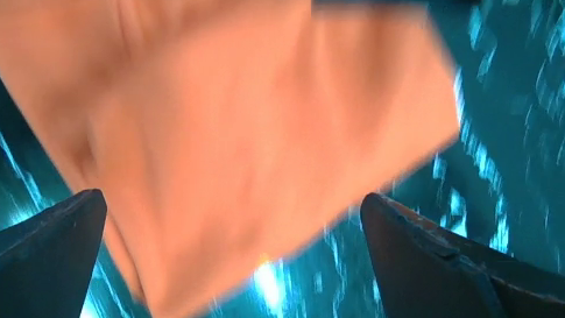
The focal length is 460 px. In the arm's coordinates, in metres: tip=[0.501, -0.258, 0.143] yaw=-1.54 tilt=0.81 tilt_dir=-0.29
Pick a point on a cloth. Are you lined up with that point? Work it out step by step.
Cloth: at (232, 114)
Spot straight below the gripper: (175, 160)
Offset right in the image ≈ 0.032 m
Offset up in the image ≈ 0.024 m
Image right, in the arm's axes = (cos(yaw), sin(yaw)) = (cos(-1.54), sin(-1.54)) = (0.031, -1.000)
Image up, in the arm's axes = (-sin(yaw), cos(yaw)) = (1.000, 0.031)
Move = offset right · image right + offset up · image up = 0.032 · (0.031, -1.000) + 0.024 · (1.000, 0.031) = (0.025, -0.031) m
Target = tip + move = (0.501, -0.258) + (0.025, -0.031) = (0.526, -0.289) m
Distance to move = √(0.025² + (-0.031)²) = 0.040 m
Lined up (within 0.02 m)? 0.040 ≥ 0.02, so no
